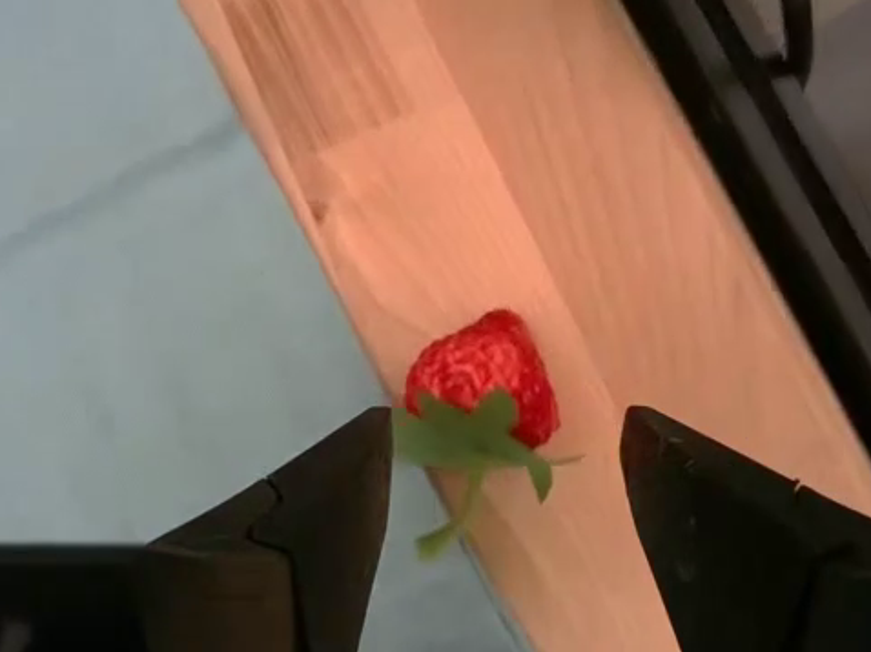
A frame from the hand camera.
From where the picture was taken, the bumpy red strawberry is about 10.7 cm away.
From where the picture was taken, the smooth teal cloth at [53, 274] is about 13.6 cm away.
I need to move sideways to line up with the smooth teal cloth, and the move is 10.0 cm left.
In the tool frame, the up-or-down offset from the tool line to the bumpy red strawberry is 1.0 cm up.
